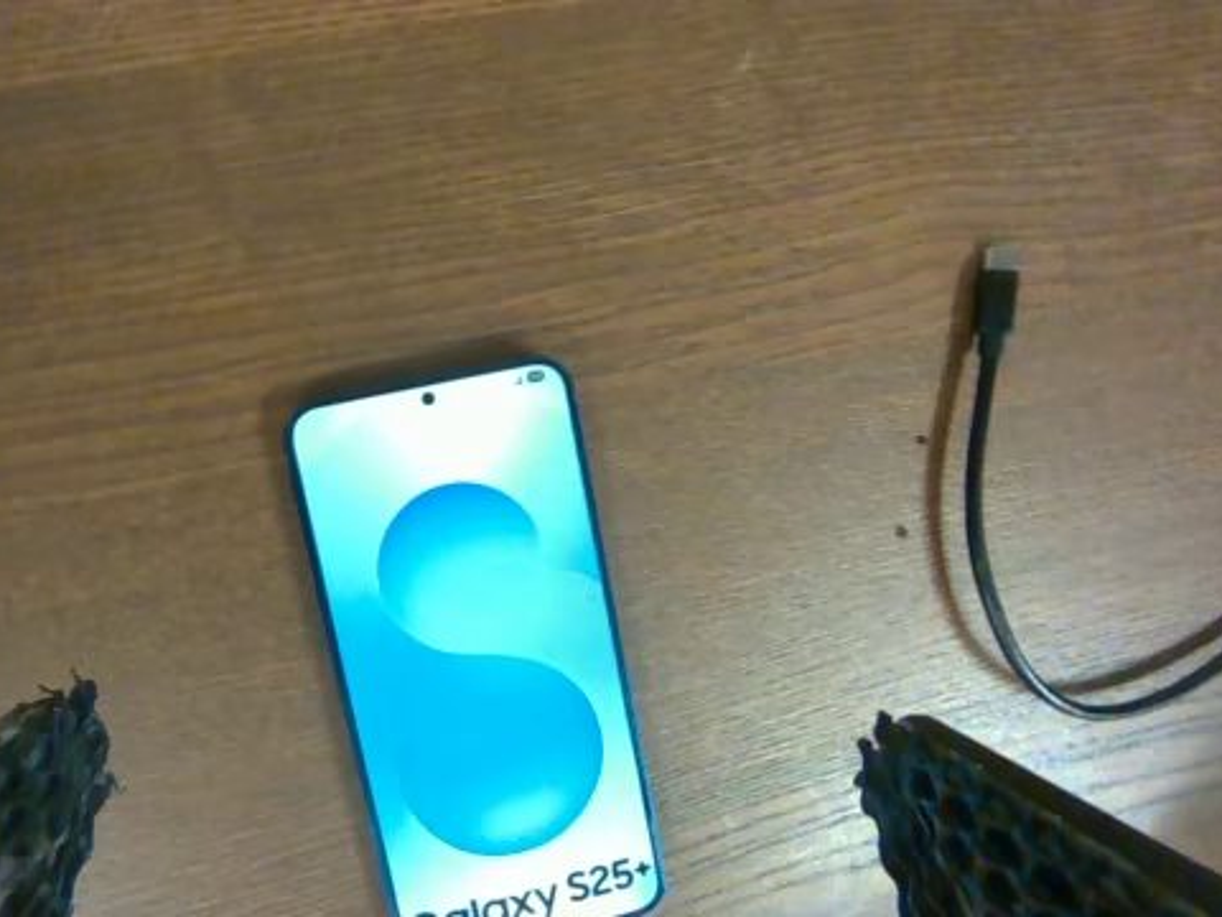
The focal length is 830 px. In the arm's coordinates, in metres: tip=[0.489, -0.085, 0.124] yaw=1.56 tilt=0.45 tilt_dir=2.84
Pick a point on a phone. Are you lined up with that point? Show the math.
Phone: pixel (441, 482)
Going straight down, the gripper lands at: (434, 575)
Offset right in the picture ≈ 0.001 m
Offset up in the picture ≈ 0.024 m
Picture right, in the arm's axes = (cos(yaw), sin(yaw)) = (cos(1.56), sin(1.56)) = (0.011, 1.000)
Picture up, in the arm's axes = (-sin(yaw), cos(yaw)) = (-1.000, 0.011)
Move = offset right × picture right + offset up × picture up = 0.001 × (0.011, 1.000) + 0.024 × (-1.000, 0.011) = (-0.024, 0.001) m
New position = tip + move = (0.489, -0.085) + (-0.024, 0.001) = (0.465, -0.084) m
Distance to move = √((-0.024)² + 0.001²) = 0.024 m
Lined up (within 0.02 m)? 0.024 ≥ 0.02, so no
